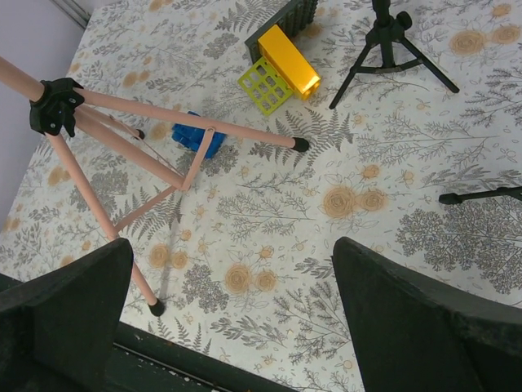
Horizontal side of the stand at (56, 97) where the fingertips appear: right
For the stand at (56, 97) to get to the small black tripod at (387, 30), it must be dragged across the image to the right.
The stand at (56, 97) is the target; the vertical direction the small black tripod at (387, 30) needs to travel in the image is down.
